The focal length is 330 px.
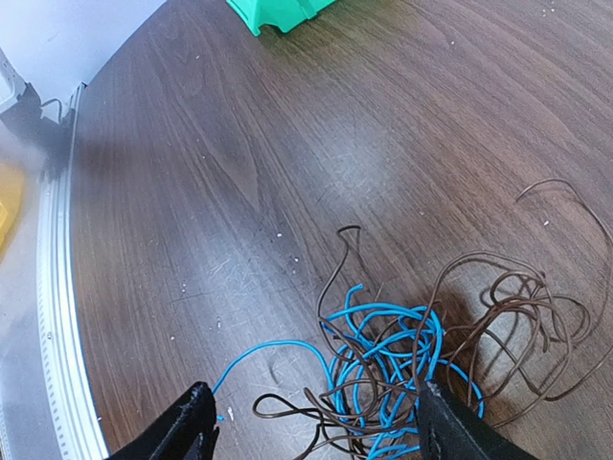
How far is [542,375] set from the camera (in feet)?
0.399

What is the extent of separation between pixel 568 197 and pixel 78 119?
0.747m

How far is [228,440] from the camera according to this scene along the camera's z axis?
0.182m

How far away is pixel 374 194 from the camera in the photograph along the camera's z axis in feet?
0.633

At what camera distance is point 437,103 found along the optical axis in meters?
0.192

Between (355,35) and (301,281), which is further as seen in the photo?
(355,35)

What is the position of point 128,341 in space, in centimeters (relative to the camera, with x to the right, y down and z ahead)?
(-16.5, 10.2, 25.0)

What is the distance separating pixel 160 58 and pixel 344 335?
45.8 centimetres

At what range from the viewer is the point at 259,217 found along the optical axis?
0.224m

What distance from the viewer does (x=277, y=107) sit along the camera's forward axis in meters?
0.252

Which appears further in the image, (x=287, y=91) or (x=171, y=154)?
(x=171, y=154)

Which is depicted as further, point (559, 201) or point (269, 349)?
point (269, 349)

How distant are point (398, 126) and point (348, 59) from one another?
0.084 m

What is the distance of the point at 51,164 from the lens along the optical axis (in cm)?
50.2

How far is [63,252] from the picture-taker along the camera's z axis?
0.360 m

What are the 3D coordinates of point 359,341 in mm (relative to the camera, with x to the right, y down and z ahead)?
(25, 59, 160)

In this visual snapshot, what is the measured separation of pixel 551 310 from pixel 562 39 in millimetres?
194

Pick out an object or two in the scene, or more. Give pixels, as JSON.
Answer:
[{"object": "cables", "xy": [402, 369]}]
